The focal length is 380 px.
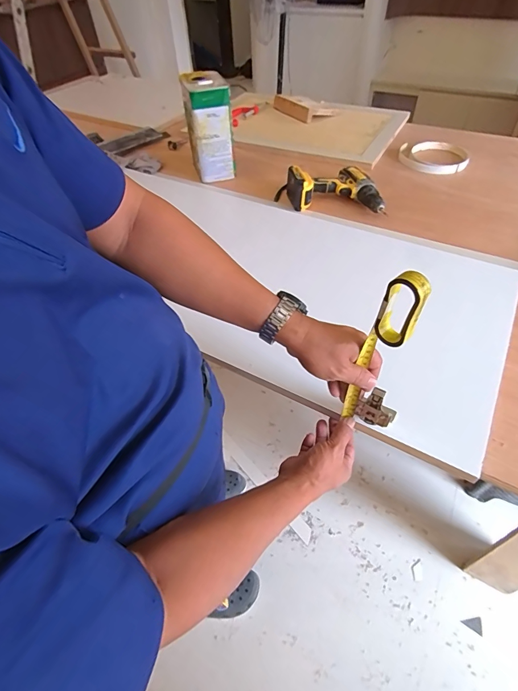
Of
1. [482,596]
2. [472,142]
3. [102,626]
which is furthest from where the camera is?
[472,142]

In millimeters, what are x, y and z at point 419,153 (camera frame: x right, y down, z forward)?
(484, -578, 1134)

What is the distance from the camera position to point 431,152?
1.141m

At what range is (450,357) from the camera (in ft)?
2.039

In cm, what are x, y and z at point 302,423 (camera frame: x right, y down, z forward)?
(16.4, 29.4, 141.3)

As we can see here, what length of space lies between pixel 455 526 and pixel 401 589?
264 millimetres

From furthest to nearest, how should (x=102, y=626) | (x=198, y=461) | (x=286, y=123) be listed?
(x=286, y=123), (x=198, y=461), (x=102, y=626)

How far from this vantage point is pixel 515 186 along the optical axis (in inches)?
38.74

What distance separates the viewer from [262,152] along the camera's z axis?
1.214m

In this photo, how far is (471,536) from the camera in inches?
44.69

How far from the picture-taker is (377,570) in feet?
3.574

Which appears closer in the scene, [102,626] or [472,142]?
[102,626]

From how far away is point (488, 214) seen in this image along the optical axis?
0.906 meters

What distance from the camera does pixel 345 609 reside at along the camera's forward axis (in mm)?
1033

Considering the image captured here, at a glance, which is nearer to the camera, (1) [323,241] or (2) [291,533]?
(1) [323,241]

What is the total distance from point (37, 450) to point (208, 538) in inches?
7.51

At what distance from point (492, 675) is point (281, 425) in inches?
33.97

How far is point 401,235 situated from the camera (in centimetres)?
83.9

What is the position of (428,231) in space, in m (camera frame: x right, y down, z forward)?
(0.386, -0.260, 0.857)

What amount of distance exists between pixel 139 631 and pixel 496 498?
1.251 m

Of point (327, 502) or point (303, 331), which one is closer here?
point (303, 331)

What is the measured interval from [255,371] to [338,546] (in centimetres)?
81.7

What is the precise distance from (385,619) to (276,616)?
0.968 ft
